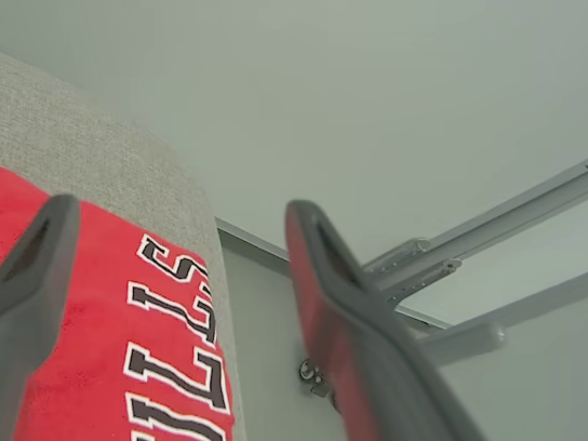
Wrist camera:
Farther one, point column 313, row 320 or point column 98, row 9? Point column 98, row 9.
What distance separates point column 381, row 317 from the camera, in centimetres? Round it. Roughly 8 cm.
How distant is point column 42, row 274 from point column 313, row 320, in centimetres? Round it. Roughly 4 cm.
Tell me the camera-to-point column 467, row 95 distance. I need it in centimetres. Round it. Roughly 71 cm.
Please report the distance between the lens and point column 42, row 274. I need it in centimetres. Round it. Roughly 8 cm.
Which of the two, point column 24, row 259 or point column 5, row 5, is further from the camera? Point column 5, row 5.
